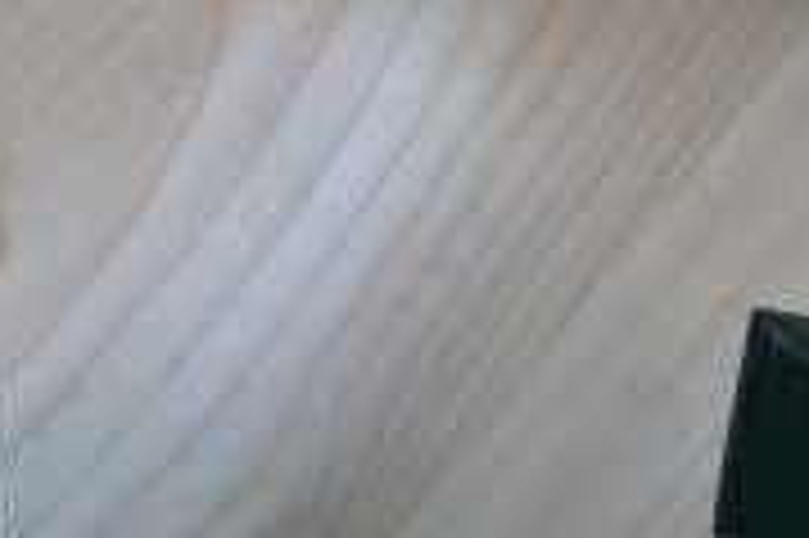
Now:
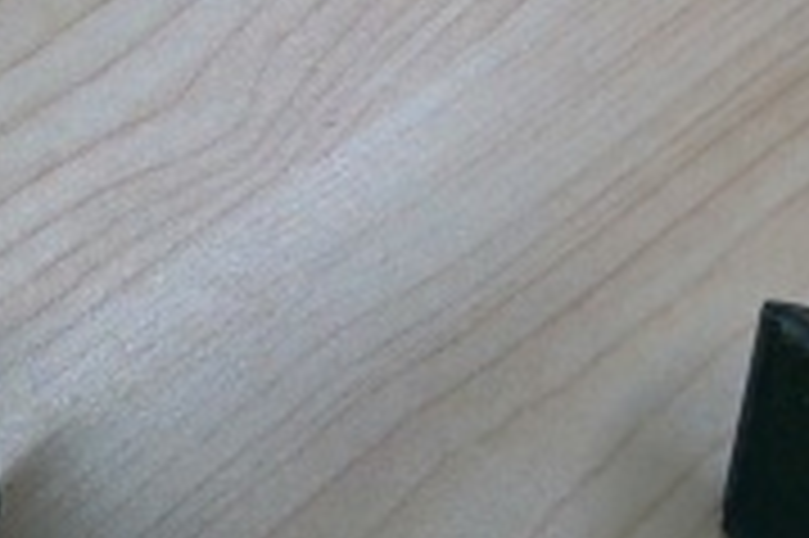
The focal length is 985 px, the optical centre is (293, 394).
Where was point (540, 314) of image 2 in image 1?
out of view
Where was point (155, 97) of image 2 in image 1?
[241, 479]
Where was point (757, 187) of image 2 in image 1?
out of view
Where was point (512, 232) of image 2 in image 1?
out of view
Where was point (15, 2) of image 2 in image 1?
[96, 391]
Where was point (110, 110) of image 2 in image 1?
[202, 500]
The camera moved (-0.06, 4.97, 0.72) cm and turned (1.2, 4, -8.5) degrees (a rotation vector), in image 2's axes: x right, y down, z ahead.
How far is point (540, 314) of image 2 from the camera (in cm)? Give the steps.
Match in image 1: out of view, so can't triangulate
Depth ≈ 11.1 cm
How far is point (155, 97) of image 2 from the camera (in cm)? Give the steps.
Match in image 1: (241, 479)
Lens distortion: small
Without the rotation = (241, 479) rotated by (-1.2, -4, 8.5) degrees = (158, 487)
Parallax in y = 487 - 97 = 390 px
Pixels from centre = 487 - 394 = 93 px
Depth = (focal length · move down - pixels from centre · move ahead) / parallax = (985 · 4.97 - 93 · 0.72) / 390 = (4895.45 - 66.96) / 390 = 4828.49 / 390 = 12.4 cm
